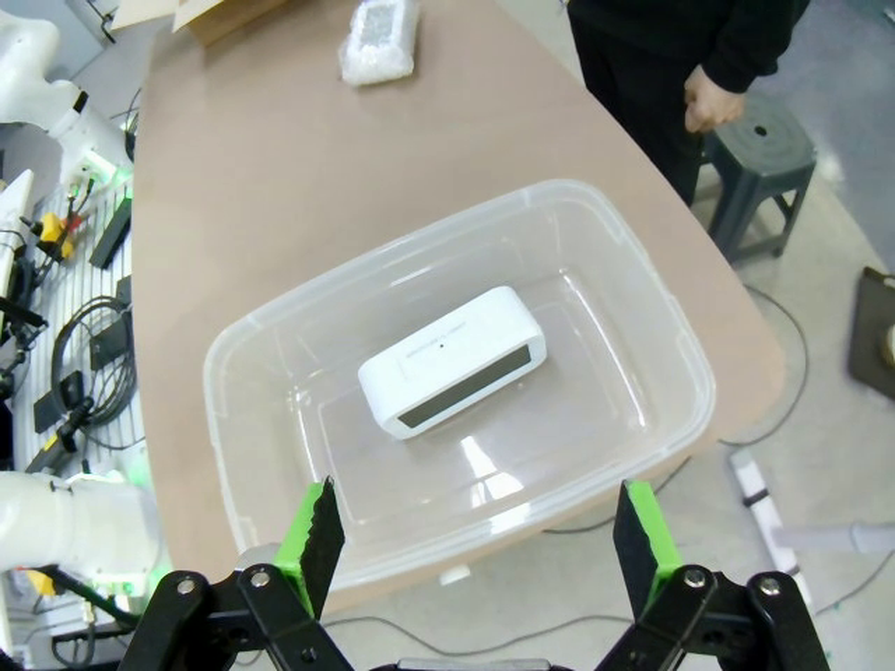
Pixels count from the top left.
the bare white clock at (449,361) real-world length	13.3 centimeters.
